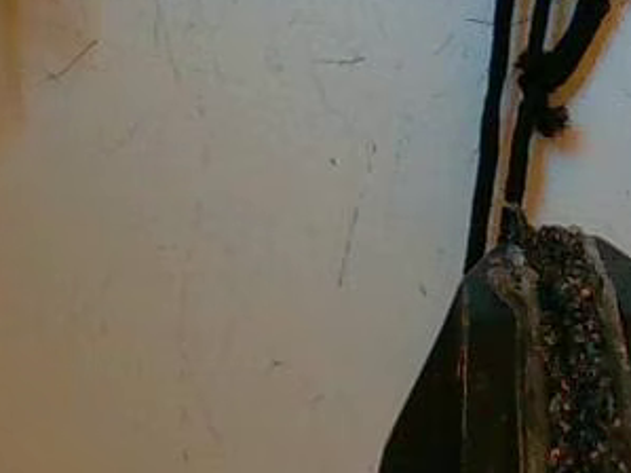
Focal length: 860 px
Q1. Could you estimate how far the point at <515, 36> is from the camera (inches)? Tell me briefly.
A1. Somewhere near 6.2 inches.

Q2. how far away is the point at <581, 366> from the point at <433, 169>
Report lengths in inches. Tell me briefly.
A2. Just about 3.9 inches.

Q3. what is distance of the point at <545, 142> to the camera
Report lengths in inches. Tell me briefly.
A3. The camera is 6.1 inches from the point at <545, 142>.

